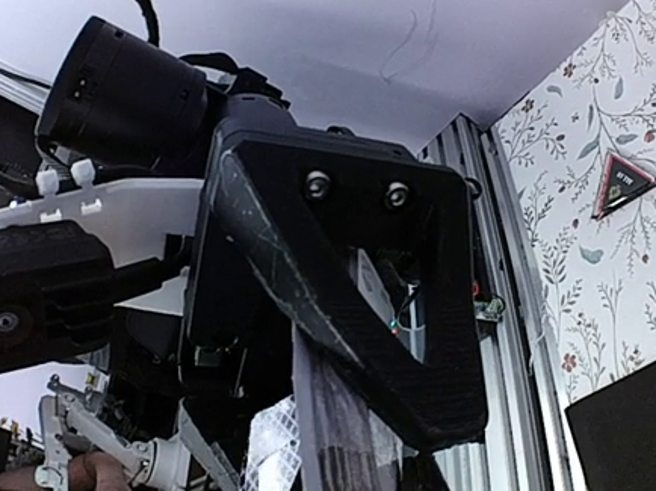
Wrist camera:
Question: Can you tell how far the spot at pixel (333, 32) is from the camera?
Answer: 57.2 centimetres

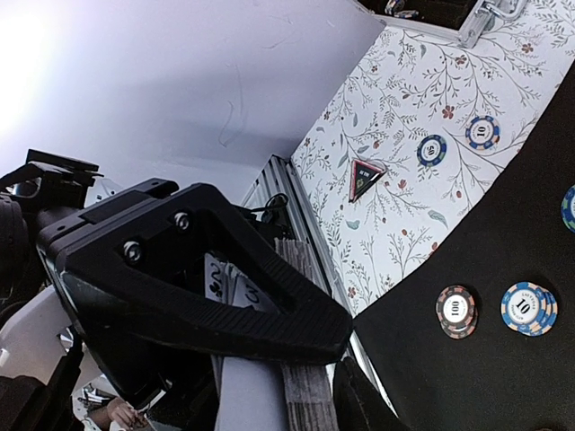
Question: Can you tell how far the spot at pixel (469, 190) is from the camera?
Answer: 27.3 centimetres

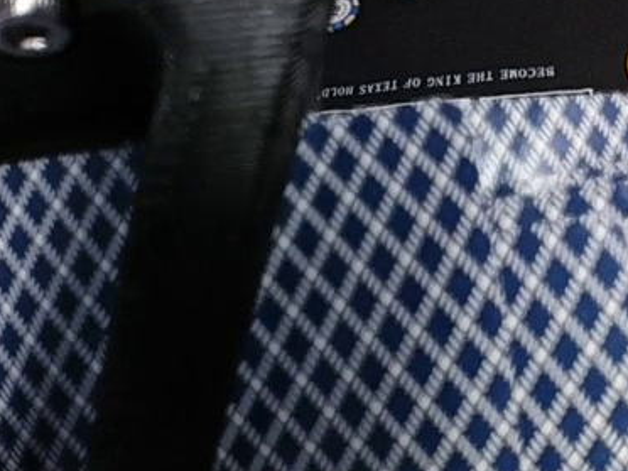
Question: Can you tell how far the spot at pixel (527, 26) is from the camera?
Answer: 34.3 centimetres

